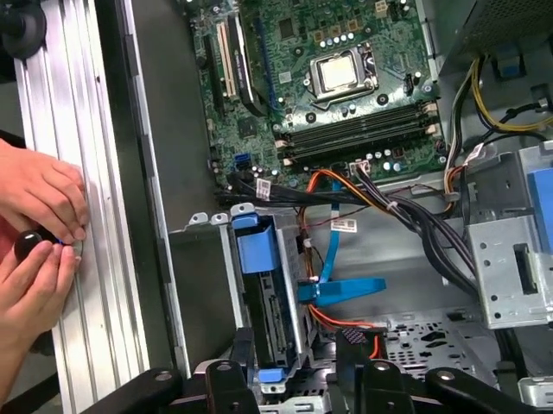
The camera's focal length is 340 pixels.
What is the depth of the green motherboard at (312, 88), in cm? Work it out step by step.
Physical span ~ 24.8 cm
Edges: (203, 97), (431, 79)
Apparent span = sqrt((431 - 203)**2 + (97 - 79)**2) = 229 px
Distance = focal length * physical span / apparent span = 340 * 24.8 / 229 = 36.8 cm
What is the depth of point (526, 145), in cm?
30.2
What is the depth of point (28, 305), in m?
0.41
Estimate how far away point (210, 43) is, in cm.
39.2
